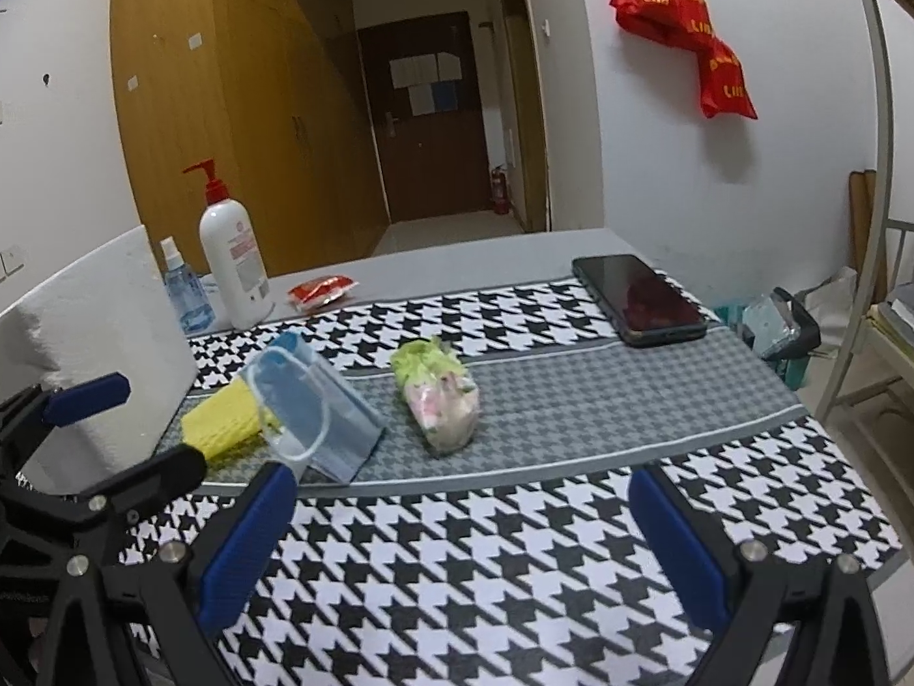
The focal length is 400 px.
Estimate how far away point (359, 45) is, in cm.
285.5
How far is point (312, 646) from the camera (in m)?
0.13
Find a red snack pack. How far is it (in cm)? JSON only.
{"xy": [322, 290], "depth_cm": 41.0}
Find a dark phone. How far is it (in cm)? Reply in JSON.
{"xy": [640, 302], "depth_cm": 31.4}
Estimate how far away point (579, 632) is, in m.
0.13
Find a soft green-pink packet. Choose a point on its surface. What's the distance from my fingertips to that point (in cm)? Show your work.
Where the fingertips would meet: pixel (465, 460), depth ~ 12.9 cm
Soft green-pink packet: pixel (440, 396), depth ~ 22.3 cm
Ahead = object depth - fingertip depth = 22.3 - 12.9 = 9.4 cm
Right of the fingertips ~ -1.3 cm
Down from the fingertips ~ -1.1 cm
Distance = sqrt(ahead**2 + right**2 + down**2) = sqrt(9.4**2 + (-1.3)**2 + (-1.1)**2) = 9.6 cm
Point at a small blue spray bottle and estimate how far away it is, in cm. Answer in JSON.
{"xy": [182, 298], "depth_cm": 42.3}
